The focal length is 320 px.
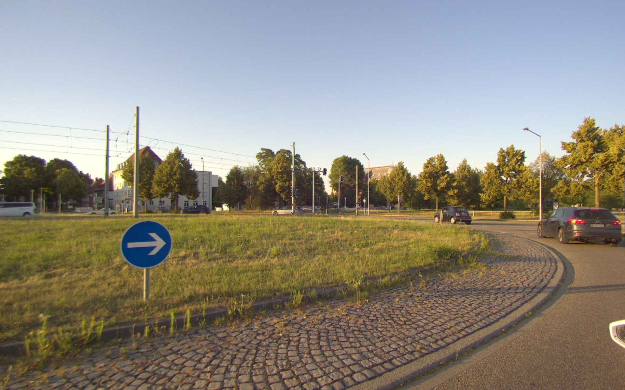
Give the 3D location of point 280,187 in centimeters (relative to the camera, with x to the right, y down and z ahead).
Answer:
(-650, -182, 6056)

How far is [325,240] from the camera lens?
983 centimetres

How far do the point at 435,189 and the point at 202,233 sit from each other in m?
46.4

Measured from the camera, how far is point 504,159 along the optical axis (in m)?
41.6

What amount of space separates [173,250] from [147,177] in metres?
67.1

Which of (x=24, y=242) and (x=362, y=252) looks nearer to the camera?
(x=362, y=252)

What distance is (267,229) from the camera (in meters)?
11.4

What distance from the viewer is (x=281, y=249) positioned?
25.9 ft

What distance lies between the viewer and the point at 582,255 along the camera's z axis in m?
8.97

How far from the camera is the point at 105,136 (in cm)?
3109

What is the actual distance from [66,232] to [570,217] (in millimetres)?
17869

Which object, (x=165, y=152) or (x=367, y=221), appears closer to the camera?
(x=367, y=221)

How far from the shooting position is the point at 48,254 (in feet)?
21.1

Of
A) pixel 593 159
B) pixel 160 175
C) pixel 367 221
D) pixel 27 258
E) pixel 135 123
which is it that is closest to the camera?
pixel 27 258

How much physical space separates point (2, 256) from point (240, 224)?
320 inches

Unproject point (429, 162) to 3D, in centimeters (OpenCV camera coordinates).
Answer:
(1821, -529, 5085)

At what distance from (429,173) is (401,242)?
4261 cm

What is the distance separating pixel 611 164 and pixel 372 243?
3353 cm

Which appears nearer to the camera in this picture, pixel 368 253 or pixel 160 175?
pixel 368 253

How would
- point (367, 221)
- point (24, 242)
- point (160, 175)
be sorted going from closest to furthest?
point (24, 242) → point (367, 221) → point (160, 175)

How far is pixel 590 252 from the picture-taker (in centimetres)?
990

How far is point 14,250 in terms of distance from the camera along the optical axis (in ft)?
21.1

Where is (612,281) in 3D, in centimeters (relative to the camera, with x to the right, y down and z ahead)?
(573, 156, 618)
